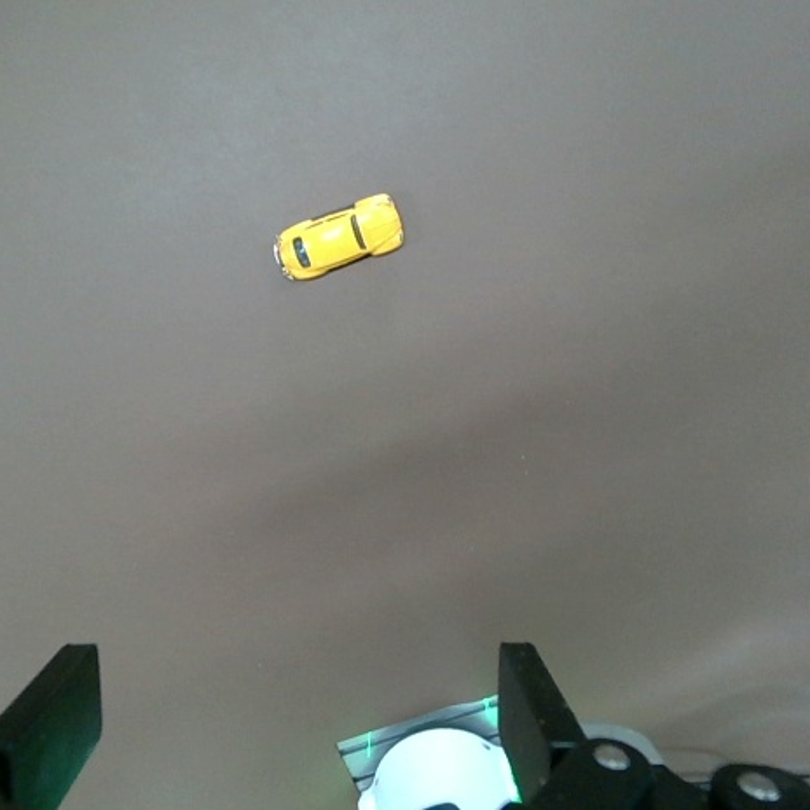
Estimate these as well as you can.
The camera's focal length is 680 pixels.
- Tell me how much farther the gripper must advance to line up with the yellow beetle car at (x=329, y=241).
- 16.4 inches
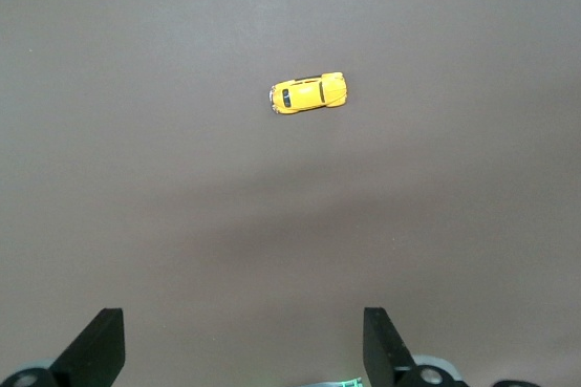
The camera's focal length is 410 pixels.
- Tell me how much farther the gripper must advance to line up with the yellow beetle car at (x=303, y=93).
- 16.6 inches
